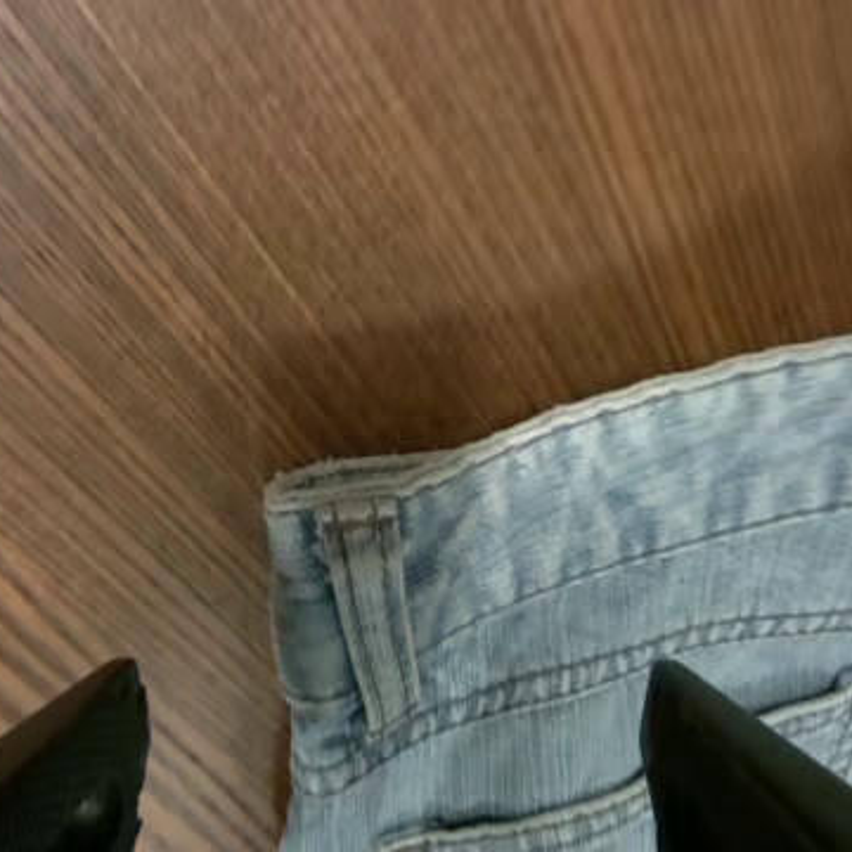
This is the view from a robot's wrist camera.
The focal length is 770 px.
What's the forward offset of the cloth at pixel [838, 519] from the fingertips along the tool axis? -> About 73 millimetres.
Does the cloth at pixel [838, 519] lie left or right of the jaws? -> Looks like right.
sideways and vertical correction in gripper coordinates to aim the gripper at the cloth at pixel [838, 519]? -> Shift 98 millimetres right and 21 millimetres down.
